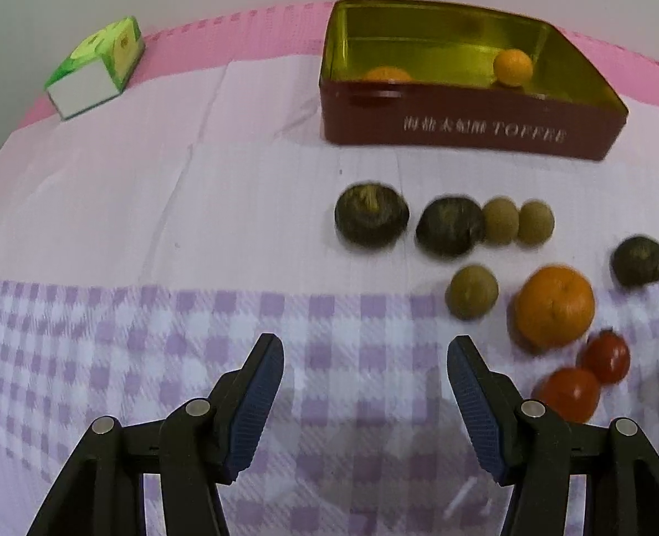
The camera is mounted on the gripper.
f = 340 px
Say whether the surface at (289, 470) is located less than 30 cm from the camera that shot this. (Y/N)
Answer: Y
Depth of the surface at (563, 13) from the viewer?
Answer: 30.8 cm
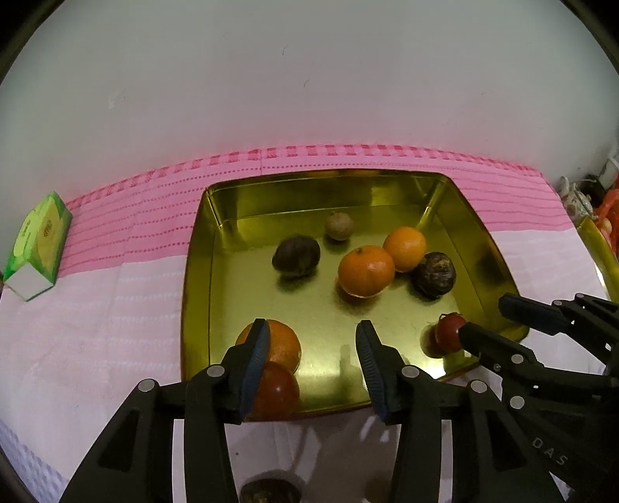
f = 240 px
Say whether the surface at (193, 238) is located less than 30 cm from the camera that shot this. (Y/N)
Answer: Y
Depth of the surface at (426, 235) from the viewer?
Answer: 22.3 cm
